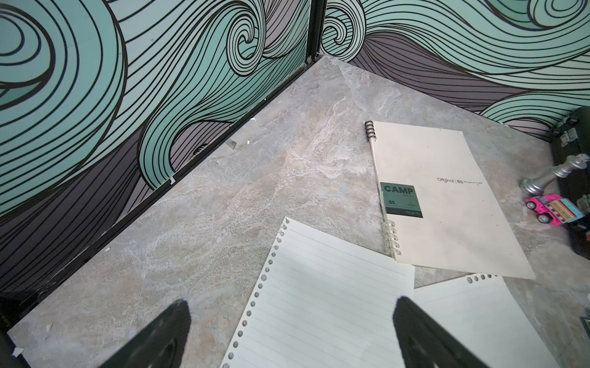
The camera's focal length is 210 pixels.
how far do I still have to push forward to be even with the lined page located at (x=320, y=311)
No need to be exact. 9 cm or so.
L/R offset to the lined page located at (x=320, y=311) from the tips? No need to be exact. About 3 cm right, I think.
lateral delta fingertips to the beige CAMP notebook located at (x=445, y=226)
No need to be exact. Best guess: 23 cm right.
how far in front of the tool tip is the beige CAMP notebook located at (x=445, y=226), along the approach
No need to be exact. I'd say 18 cm.
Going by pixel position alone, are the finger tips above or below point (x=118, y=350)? In the picture, the finger tips are above point (x=118, y=350).
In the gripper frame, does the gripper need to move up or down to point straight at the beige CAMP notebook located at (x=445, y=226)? In gripper coordinates, the vertical direction toward the beige CAMP notebook located at (x=445, y=226) is down.
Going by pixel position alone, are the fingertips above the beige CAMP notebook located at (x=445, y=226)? No.
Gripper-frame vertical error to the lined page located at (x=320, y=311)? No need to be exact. The lined page located at (x=320, y=311) is 13 cm down.
